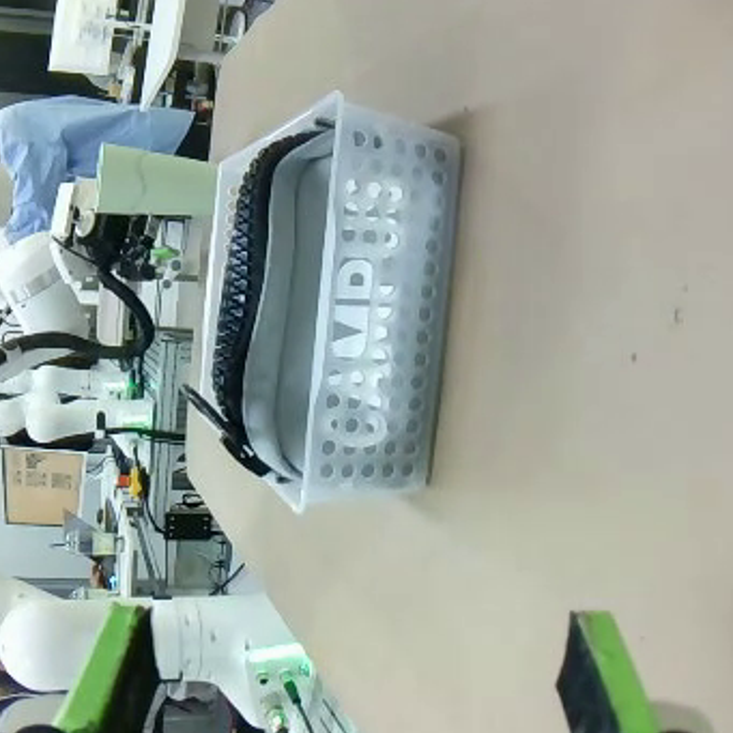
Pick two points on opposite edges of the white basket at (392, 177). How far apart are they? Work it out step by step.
True size ≈ 20.0 cm
Opposite edges: (306, 507), (345, 102)
Size in the image = √((345 - 306)² + (507 - 102)²) = 407 px
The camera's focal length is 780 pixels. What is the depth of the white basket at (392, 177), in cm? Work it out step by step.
Depth = focal length × true size / size in the image = 780 × 20.0 / 407 = 38.3 cm
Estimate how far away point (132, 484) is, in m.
2.192
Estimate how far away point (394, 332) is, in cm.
40.0
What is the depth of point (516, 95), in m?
0.359
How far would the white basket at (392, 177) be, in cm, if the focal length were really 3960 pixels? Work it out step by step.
Depth = focal length × true size / size in the image = 3960 × 20.0 / 407 = 194.6 cm
